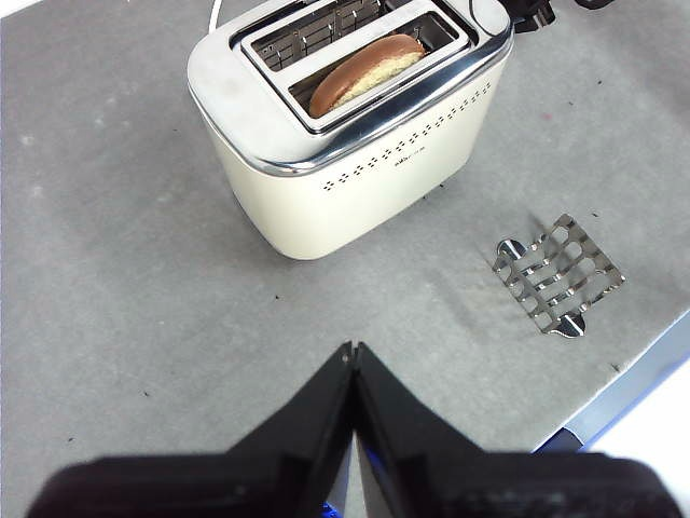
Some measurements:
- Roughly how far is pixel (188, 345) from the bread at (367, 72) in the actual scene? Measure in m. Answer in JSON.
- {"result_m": 0.30}
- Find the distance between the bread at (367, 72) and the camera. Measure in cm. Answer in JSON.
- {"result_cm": 36}
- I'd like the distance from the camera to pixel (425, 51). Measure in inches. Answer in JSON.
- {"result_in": 16}
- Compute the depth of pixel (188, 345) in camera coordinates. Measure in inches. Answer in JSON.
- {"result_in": 19}
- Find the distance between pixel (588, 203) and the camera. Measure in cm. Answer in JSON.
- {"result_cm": 53}
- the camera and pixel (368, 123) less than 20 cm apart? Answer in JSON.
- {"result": false}
